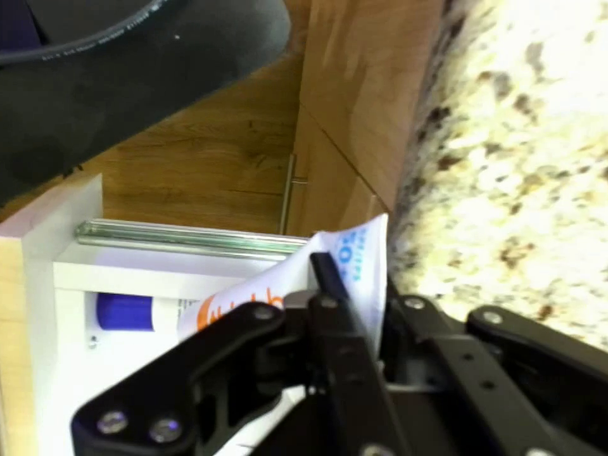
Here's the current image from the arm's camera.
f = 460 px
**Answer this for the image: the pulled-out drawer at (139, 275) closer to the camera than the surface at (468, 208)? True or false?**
false

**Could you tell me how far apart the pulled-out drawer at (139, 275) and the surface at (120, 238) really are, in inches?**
1.5 inches

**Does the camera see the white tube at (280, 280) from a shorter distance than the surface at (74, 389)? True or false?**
true

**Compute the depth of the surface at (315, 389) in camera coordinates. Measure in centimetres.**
10.6 centimetres

